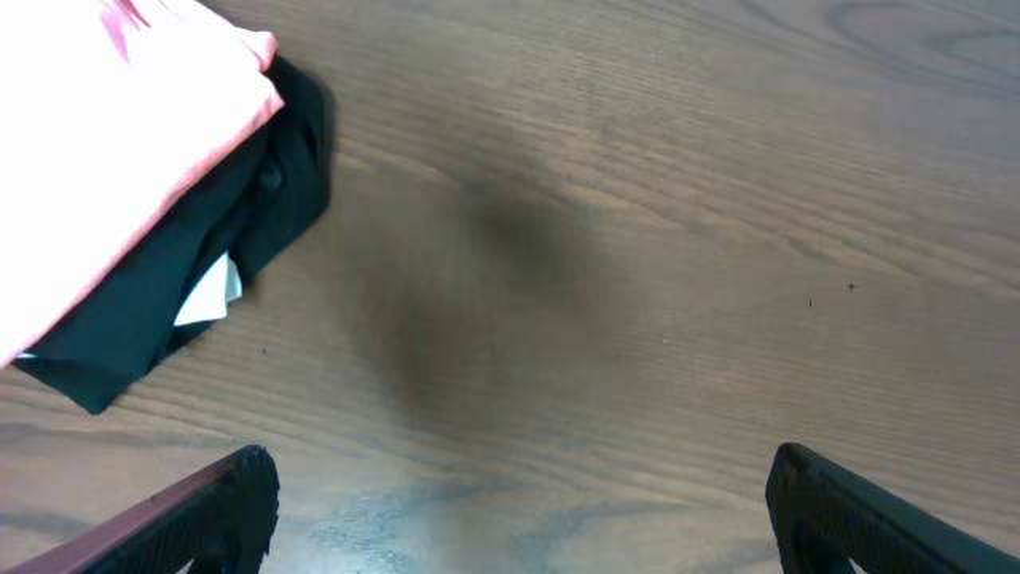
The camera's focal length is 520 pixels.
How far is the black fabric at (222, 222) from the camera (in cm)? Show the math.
Real size ≈ 21.0 cm
Edge pixels: (72, 397), (326, 103)
Size in the image = √((326 − 72)² + (397 − 103)²) = 389 px
Depth = focal length × real size / size in the image = 520 × 21.0 / 389 = 28.1 cm
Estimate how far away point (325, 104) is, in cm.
36.0
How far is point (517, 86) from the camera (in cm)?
38.9
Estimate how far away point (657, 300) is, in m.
0.349
